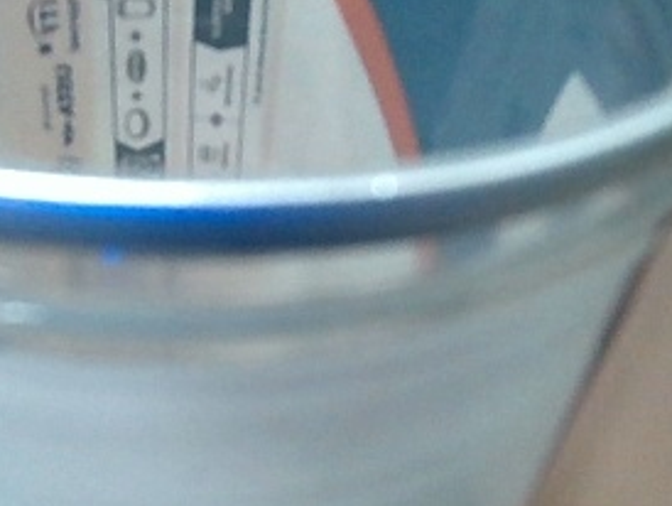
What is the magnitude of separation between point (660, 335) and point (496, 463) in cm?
22.1

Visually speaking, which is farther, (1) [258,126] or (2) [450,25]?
(1) [258,126]

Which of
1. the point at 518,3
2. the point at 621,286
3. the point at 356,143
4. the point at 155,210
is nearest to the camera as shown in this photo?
the point at 155,210

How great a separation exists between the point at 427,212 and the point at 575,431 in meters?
0.238

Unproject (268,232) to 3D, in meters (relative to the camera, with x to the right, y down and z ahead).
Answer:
(-0.005, -0.001, 0.067)

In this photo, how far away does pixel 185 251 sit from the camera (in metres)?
0.066

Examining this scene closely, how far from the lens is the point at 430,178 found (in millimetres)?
71

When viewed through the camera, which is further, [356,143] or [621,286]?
[621,286]

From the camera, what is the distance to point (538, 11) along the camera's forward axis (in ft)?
0.461

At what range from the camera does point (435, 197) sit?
0.228 ft

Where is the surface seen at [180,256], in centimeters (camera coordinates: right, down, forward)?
(-1.1, 0.0, 6.6)

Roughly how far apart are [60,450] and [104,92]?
0.361 ft

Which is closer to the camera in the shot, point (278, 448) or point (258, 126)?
point (278, 448)

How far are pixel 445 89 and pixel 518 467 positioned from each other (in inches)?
2.90

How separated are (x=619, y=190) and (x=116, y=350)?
5.4 centimetres

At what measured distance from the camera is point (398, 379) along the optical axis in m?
0.073

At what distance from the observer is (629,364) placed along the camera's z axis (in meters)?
0.294

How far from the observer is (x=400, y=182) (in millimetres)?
71

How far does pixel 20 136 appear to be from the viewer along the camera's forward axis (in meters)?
0.157

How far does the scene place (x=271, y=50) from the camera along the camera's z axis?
0.550ft

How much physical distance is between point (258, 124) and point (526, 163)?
103 mm

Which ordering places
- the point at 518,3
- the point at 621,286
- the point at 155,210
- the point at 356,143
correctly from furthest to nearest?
the point at 621,286 > the point at 356,143 > the point at 518,3 > the point at 155,210

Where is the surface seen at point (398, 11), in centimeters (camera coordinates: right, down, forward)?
(0.9, -3.8, 15.5)
